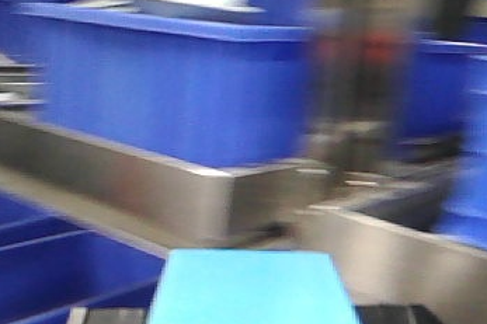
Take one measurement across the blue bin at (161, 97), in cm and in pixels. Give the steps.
Physical size ≈ 15.3 cm
Opposite edges: (157, 152), (169, 18)
Size in the image = √((169 − 157)² + (152 − 18)²) = 135 px
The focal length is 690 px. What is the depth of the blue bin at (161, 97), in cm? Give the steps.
Depth = focal length × physical size / size in the image = 690 × 15.3 / 135 = 78.2 cm
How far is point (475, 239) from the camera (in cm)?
57.5
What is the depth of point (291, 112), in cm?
77.9
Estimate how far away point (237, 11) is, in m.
0.810
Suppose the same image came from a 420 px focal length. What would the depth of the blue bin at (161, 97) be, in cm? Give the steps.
Depth = focal length × physical size / size in the image = 420 × 15.3 / 135 = 47.6 cm
